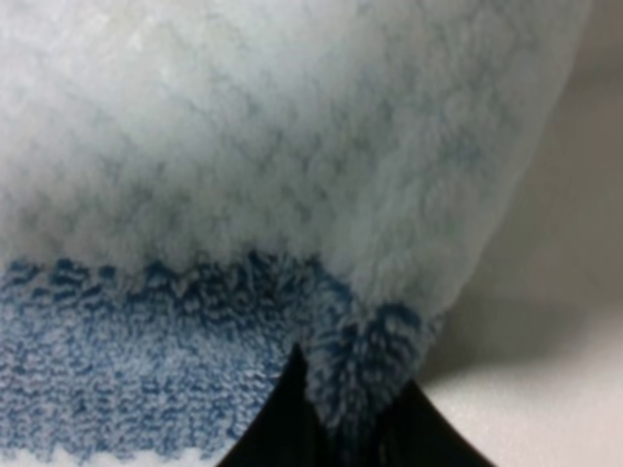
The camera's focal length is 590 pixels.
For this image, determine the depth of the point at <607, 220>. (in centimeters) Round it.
Approximately 9 centimeters.
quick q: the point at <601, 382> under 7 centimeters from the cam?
No.
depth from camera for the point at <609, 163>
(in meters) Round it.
Approximately 0.09 meters.
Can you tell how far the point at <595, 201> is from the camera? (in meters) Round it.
Approximately 0.09 meters.
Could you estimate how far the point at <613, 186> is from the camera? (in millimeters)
Approximately 92 millimeters.
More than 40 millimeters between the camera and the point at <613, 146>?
Yes.
